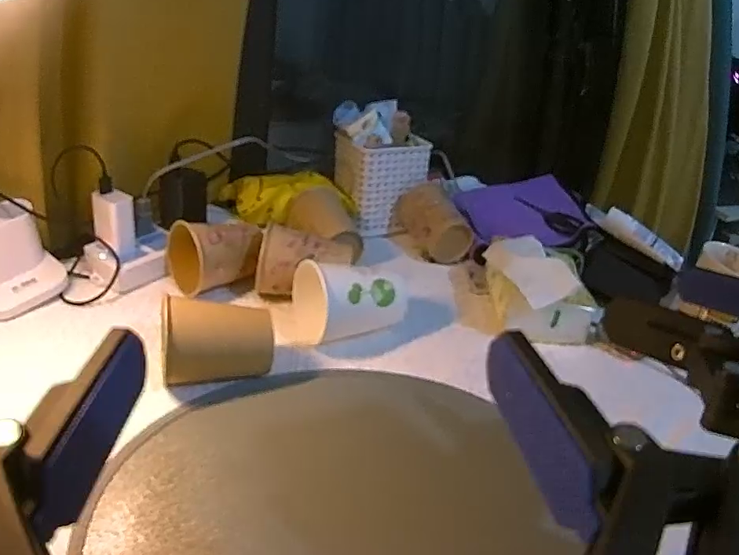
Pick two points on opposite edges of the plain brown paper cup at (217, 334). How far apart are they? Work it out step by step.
True span ≈ 5.6 cm
Opposite edges: (216, 302), (219, 379)
Apparent span = √((219 - 216)² + (379 - 302)²) = 77 px
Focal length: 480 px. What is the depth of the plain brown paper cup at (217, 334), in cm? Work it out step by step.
Depth = focal length · true span / apparent span = 480 · 5.6 / 77 = 34.9 cm
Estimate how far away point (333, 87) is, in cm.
72.4
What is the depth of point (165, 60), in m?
0.477
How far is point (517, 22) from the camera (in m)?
1.094
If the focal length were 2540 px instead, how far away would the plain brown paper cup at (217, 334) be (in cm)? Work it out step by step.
Depth = focal length · true span / apparent span = 2540 · 5.6 / 77 = 184.7 cm
